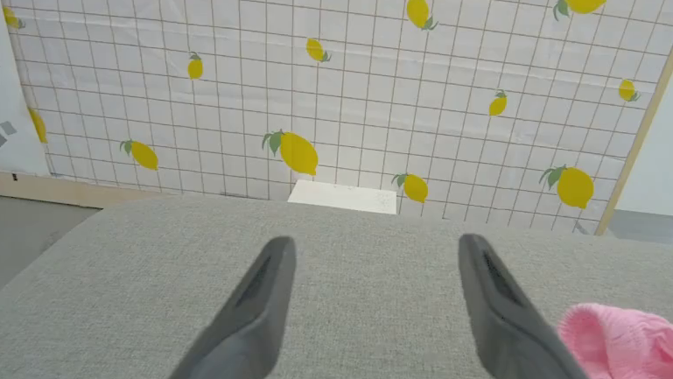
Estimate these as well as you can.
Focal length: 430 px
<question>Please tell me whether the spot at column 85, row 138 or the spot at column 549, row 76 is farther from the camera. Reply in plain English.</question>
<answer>The more distant is the spot at column 85, row 138.</answer>
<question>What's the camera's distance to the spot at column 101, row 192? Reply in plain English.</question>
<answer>Approximately 103.6 cm.</answer>
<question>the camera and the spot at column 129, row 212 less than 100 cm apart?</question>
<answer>Yes</answer>
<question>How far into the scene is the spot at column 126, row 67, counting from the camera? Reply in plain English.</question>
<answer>It's 88.9 cm away.</answer>
